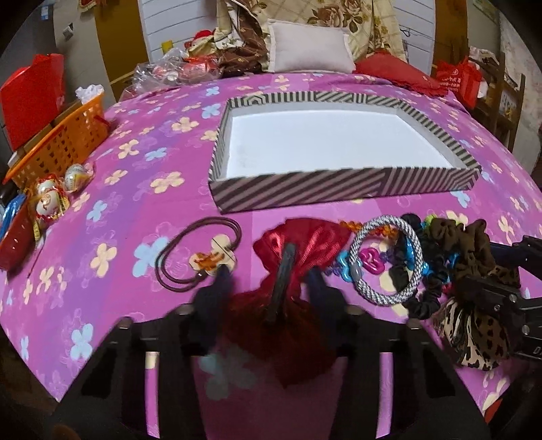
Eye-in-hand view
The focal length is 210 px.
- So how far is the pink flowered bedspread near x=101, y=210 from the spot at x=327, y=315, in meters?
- Roughly 0.277 m.
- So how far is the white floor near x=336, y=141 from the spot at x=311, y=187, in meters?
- Roughly 0.128 m.
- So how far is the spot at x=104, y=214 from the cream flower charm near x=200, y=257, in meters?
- Roughly 0.163 m.
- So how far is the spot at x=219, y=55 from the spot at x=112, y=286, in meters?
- Roughly 1.006 m.
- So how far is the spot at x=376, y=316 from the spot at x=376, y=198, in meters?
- Roughly 0.113 m.
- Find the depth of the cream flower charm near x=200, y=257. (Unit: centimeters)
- I'd say 14.8 cm.
